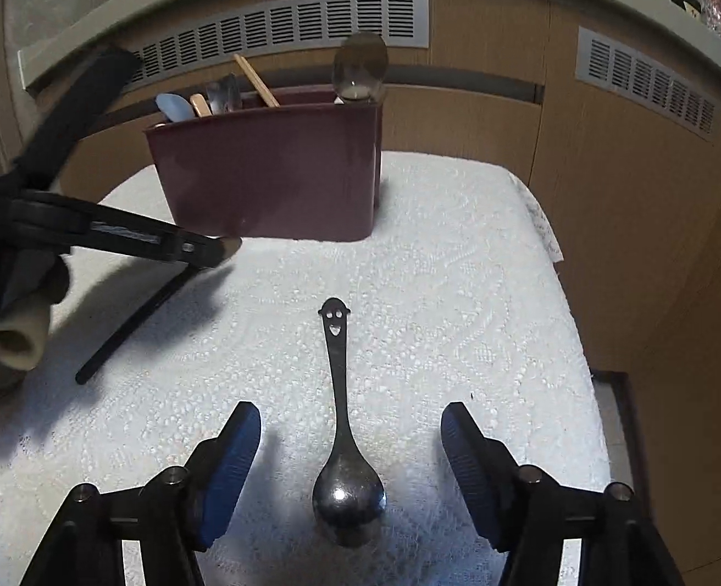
Operator: How far off is the metal spoon at pixel (348, 495) from whoever took this picture? Measure in millimetres.
Robot: 110
Operator: Could you check if the point at (178, 273) is closer to the camera than 100 millimetres? (yes/no)
Robot: No.
Operator: depth from camera for the caddy at pixel (270, 181)
Measure in millimetres.
Robot: 227
